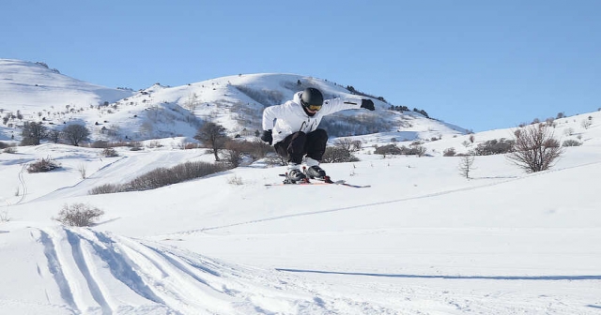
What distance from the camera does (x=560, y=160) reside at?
27984mm

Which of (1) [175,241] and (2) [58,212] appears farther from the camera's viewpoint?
(2) [58,212]

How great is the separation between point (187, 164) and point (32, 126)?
38.4m

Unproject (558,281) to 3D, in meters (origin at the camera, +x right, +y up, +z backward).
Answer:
(3.30, -1.59, -6.20)

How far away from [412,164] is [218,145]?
20.6 m

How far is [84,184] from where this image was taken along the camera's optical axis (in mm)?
40094

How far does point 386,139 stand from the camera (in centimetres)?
6994

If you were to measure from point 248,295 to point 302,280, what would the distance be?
112 centimetres

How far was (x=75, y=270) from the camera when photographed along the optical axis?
4801 mm

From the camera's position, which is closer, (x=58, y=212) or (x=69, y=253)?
(x=69, y=253)

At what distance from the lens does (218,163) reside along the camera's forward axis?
40875 mm

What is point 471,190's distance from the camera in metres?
20.6

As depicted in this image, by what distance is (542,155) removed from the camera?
83.6 feet

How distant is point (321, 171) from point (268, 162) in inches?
1186

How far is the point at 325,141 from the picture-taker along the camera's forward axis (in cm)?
780

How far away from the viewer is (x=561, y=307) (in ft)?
13.7

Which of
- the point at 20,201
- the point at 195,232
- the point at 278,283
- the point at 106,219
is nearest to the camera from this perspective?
the point at 278,283

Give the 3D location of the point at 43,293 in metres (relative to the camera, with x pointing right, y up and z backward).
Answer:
(-2.18, -1.16, -4.11)

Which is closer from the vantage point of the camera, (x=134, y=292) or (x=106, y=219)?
(x=134, y=292)

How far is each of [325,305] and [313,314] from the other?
338mm

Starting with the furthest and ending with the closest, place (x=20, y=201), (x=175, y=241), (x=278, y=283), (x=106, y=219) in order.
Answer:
(x=20, y=201), (x=106, y=219), (x=175, y=241), (x=278, y=283)

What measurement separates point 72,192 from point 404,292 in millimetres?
38313

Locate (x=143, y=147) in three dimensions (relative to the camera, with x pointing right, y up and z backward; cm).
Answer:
(-1968, 123, -6050)
